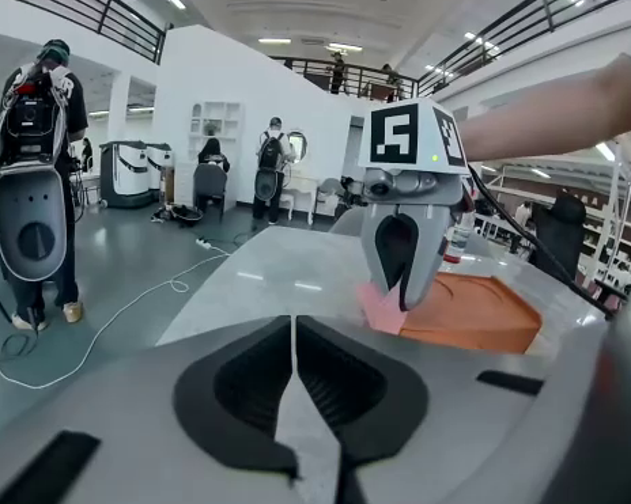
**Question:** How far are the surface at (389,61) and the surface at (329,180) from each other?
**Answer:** 5.18 m

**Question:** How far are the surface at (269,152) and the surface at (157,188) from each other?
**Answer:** 2.17 m

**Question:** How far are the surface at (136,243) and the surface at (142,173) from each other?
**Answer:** 1.64 m

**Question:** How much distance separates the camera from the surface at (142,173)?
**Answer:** 2.41 m

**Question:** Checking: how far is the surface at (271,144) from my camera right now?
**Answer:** 2.55 m

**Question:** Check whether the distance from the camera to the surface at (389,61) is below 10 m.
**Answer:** Yes

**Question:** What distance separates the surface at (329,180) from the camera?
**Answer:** 3.38 m

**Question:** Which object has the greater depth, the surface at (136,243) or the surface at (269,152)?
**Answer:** The surface at (269,152)

